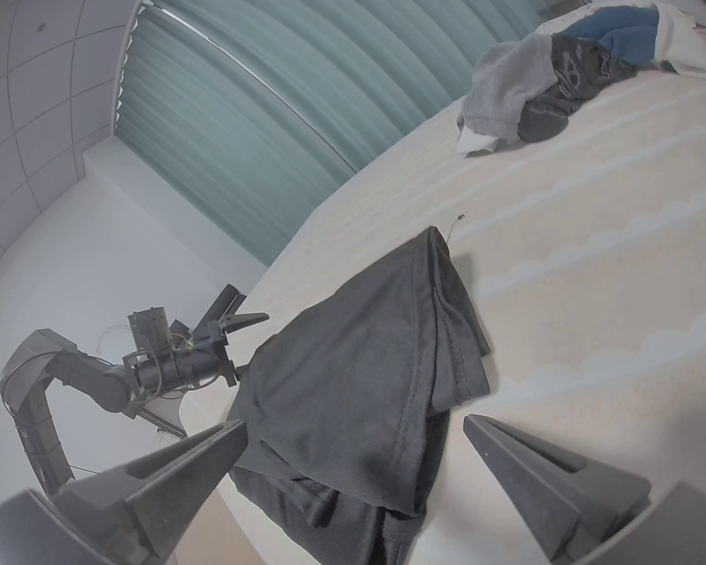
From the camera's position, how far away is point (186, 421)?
51.1 centimetres

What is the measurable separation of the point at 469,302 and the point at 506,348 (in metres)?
0.036

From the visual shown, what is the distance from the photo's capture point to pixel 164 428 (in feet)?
5.110

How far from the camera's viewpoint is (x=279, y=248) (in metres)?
2.397

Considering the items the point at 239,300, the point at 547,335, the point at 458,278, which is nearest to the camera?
the point at 547,335

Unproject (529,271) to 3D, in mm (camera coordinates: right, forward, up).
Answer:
(116, 133, 10)

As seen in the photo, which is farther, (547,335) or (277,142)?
(277,142)

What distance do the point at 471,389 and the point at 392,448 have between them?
50 millimetres

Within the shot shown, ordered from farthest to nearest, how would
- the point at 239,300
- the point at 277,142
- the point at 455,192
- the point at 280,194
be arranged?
the point at 239,300
the point at 280,194
the point at 277,142
the point at 455,192

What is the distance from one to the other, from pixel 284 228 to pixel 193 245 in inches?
39.99

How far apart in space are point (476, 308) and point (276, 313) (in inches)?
17.24

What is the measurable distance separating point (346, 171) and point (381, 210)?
53.14 inches

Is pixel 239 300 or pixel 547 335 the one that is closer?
pixel 547 335

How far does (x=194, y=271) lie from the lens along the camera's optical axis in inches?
93.00

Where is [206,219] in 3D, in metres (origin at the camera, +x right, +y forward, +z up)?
(-1.616, 2.326, 0.726)

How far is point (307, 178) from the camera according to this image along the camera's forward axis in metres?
1.748

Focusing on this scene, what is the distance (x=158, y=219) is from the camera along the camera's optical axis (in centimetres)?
196.9

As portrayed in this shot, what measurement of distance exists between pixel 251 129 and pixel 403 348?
202.1 cm

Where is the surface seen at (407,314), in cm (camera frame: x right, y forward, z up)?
(3.3, 13.9, -1.9)

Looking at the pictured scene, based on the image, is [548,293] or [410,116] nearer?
[548,293]

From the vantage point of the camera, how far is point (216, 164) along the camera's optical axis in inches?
72.26

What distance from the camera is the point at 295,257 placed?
801 mm

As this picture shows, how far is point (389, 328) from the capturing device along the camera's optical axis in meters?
0.142
